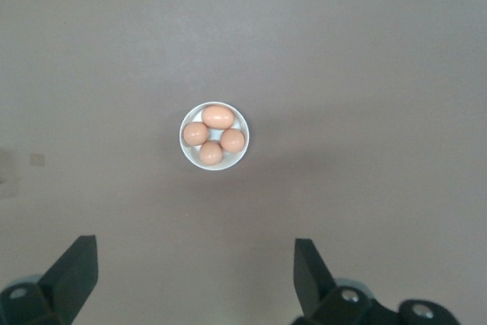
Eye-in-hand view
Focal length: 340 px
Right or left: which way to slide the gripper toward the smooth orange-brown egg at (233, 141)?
I'm going with right.

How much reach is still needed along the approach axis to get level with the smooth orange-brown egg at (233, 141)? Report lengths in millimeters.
404 millimeters or so.

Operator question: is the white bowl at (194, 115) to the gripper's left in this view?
Yep

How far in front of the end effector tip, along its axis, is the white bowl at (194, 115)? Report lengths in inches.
About 17.2 inches.

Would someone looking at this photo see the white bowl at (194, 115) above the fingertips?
Yep.

